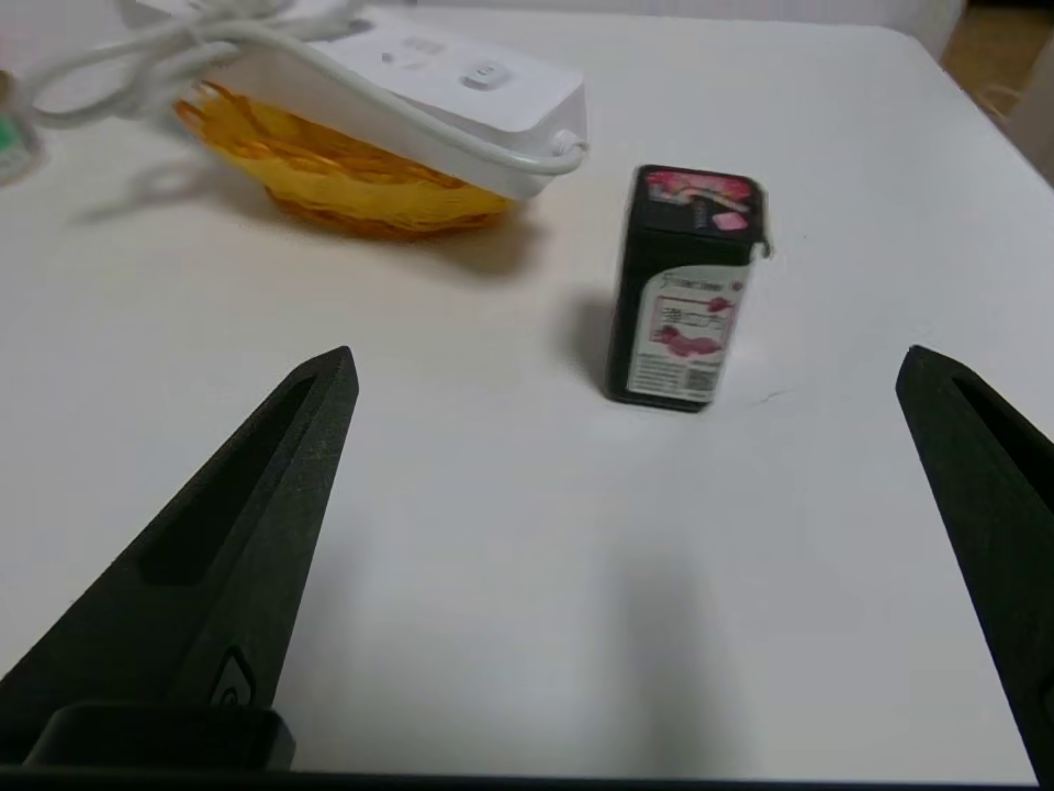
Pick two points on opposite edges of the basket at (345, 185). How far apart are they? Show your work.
Actual size: about 13.5 cm
Edges: (183, 121), (460, 230)
Apparent size = sqrt((460 - 183)^2 + (230 - 121)^2) = 298 px
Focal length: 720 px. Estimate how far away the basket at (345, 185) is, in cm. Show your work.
Depth = focal length * actual size / apparent size = 720 * 13.5 / 298 = 32.6 cm
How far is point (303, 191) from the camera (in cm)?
32.1
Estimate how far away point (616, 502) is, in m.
0.255
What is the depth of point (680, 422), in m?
0.283
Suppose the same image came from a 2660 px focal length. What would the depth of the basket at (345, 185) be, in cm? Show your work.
Depth = focal length * actual size / apparent size = 2660 * 13.5 / 298 = 120.5 cm
